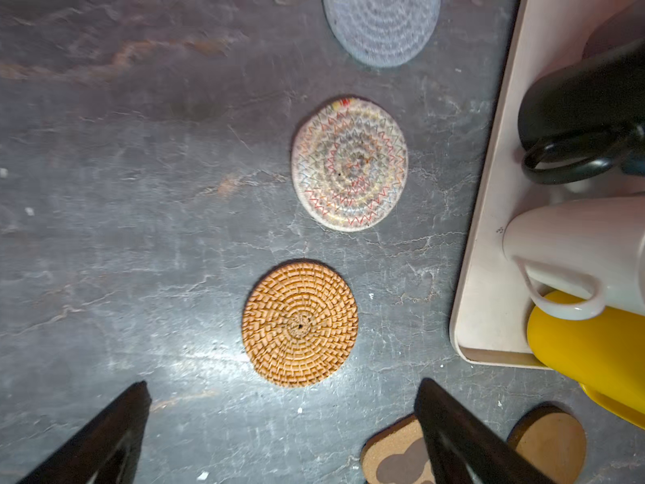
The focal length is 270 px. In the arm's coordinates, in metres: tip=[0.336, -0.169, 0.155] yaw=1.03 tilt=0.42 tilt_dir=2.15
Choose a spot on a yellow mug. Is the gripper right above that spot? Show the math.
Yellow mug: at (602, 368)
Where the gripper would land: (248, 287)
Error right in the image ≈ 0.292 m
Error up in the image ≈ -0.063 m
Image right, in the arm's axes = (cos(yaw), sin(yaw)) = (cos(1.03), sin(1.03)) = (0.515, 0.857)
Image up, in the arm's axes = (-sin(yaw), cos(yaw)) = (-0.857, 0.515)
Move = error right × image right + error up × image up = 0.292 × (0.515, 0.857) + (-0.063) × (-0.857, 0.515) = (0.204, 0.218) m
Goal = tip + move = (0.336, -0.169) + (0.204, 0.218) = (0.540, 0.049) m
Length of the move = √(0.204² + 0.218²) = 0.299 m
Lined up (within 0.02 m)? 0.299 ≥ 0.02, so no
